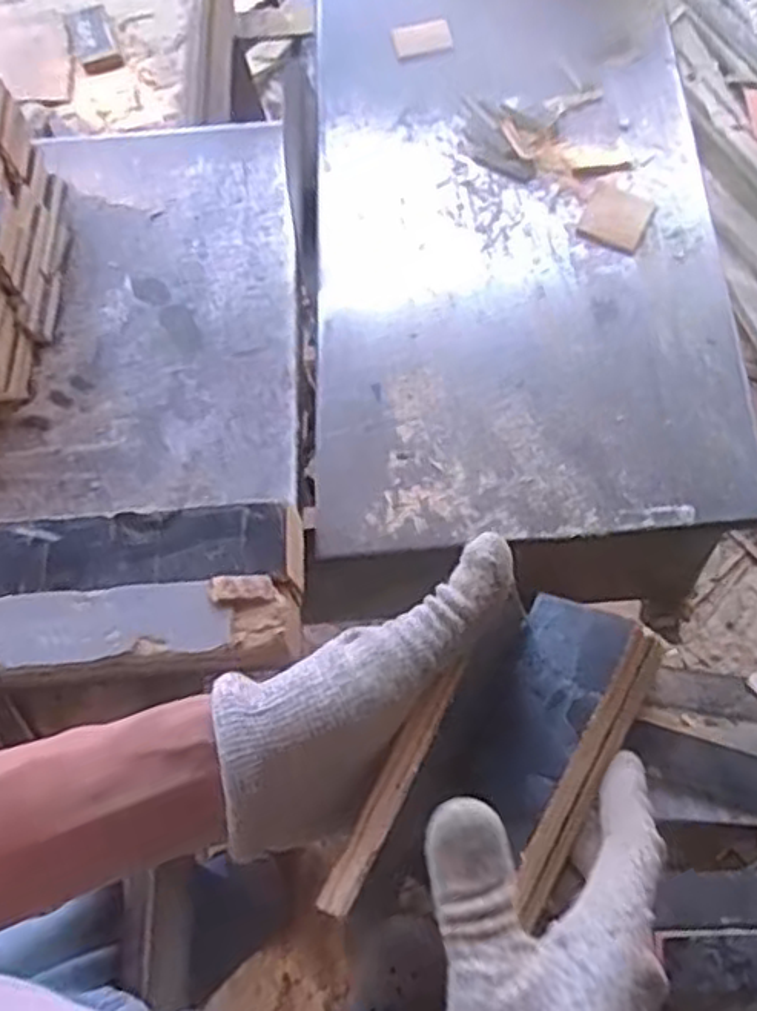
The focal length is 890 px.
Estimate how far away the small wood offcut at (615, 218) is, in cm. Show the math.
Edge pixels: (583, 205), (646, 232)
True span ≈ 6.7 cm
Span in the image = sqrt((646 - 583)^2 + (232 - 205)^2) = 69 px
Distance from the camera = focal length * true span / span in the image = 890 * 6.7 / 69 = 86.4 cm
